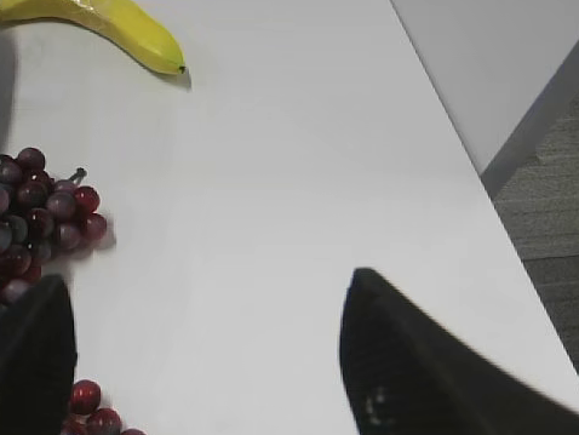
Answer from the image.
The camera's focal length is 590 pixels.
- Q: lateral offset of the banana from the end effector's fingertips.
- Left by 9.5 cm
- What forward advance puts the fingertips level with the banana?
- 43.3 cm
